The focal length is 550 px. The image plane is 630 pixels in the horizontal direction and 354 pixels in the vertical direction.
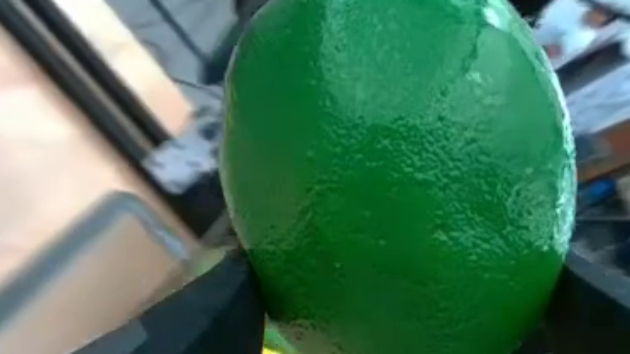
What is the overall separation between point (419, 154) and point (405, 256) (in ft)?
0.052

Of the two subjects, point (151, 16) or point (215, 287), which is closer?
point (215, 287)

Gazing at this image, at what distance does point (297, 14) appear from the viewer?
0.280 feet

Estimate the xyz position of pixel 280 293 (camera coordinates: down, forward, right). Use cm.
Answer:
(2.0, 9.4, -0.6)

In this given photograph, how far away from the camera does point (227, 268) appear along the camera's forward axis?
0.095m

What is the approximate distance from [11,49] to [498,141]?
648mm

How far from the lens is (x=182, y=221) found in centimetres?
67.7

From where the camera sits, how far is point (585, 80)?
16.321ft

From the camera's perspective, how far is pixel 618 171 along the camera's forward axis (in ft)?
15.067

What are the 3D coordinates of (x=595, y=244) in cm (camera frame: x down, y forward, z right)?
(64.6, 505.7, 267.7)

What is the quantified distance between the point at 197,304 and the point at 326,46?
4.2cm

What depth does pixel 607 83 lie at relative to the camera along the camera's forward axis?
4698mm

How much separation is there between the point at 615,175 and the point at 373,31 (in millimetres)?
5232

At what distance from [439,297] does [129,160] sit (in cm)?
61.9

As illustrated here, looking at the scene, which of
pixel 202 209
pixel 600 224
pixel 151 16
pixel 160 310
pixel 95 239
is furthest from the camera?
pixel 600 224

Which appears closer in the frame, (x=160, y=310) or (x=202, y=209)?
(x=160, y=310)

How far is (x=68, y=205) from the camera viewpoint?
1.860 ft

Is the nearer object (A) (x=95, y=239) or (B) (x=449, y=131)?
(B) (x=449, y=131)

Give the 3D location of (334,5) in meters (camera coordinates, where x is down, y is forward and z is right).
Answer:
(-0.026, 0.083, 0.003)

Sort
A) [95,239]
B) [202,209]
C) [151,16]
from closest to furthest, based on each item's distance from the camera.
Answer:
[95,239], [202,209], [151,16]

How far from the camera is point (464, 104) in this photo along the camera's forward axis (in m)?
0.079

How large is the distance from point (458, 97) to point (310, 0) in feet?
0.089

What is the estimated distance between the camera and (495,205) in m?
0.082
